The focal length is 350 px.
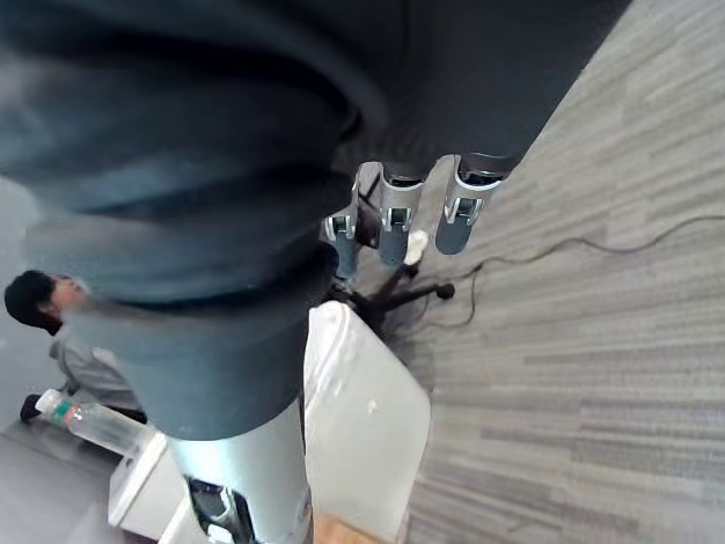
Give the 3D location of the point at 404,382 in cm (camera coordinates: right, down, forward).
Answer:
(12.1, 31.7, 99.5)

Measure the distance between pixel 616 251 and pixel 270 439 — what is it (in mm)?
948

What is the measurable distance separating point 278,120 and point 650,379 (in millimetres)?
801

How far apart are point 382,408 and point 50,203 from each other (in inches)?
37.47

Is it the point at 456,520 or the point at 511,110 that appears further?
the point at 456,520

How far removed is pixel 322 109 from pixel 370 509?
968 millimetres

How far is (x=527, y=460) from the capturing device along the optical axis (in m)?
0.70

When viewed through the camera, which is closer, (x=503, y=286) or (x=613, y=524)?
(x=613, y=524)

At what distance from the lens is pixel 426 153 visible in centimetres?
9.1

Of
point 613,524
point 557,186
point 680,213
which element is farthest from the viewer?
point 557,186

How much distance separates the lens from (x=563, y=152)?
3.733ft

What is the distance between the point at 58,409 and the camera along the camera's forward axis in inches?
24.70

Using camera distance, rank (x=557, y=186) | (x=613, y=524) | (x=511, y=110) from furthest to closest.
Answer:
(x=557, y=186)
(x=613, y=524)
(x=511, y=110)

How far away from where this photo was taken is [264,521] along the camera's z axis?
0.08 metres

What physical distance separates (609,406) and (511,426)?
19.2cm

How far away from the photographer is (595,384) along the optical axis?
0.69 metres

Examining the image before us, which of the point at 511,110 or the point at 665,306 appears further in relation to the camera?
the point at 665,306

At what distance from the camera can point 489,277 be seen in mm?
1073

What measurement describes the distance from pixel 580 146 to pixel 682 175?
34.3 centimetres

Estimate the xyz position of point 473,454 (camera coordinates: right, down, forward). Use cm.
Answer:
(24.9, 41.1, 78.4)

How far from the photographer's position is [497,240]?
114.3cm

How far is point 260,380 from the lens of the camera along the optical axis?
67 mm

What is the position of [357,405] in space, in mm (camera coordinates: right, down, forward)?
(-13, 338, 870)
